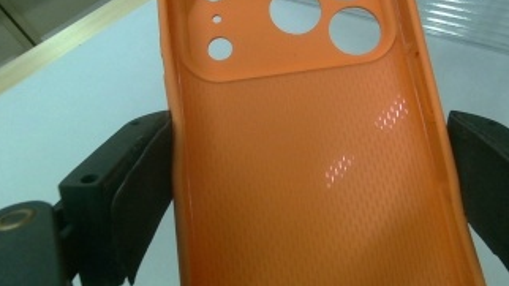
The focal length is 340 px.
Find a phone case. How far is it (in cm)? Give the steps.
Position in the image: (320, 210)
Edges: (174, 124), (439, 103)
Span in the image = √((439 - 174)² + (124 - 103)²) = 266 px
Real span ≈ 6.4 cm
Depth = focal length · real span / span in the image = 340 · 6.4 / 266 = 8.2 cm
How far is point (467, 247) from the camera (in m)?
0.08
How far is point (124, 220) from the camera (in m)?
0.06
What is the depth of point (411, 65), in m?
0.09
